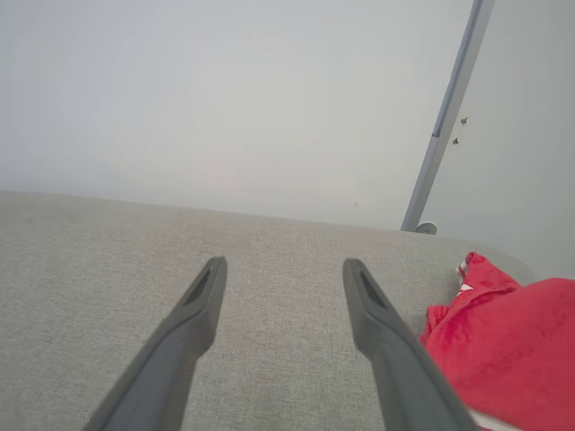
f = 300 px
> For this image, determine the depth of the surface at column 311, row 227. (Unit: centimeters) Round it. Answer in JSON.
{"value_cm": 41}
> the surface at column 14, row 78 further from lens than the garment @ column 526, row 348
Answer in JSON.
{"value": true}
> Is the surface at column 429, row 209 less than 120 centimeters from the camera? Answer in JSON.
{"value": true}
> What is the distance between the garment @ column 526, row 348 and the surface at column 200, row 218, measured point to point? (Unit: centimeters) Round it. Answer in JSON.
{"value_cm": 37}
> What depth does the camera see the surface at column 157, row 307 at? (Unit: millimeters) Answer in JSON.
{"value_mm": 269}
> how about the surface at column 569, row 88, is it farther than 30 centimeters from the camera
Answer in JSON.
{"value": true}
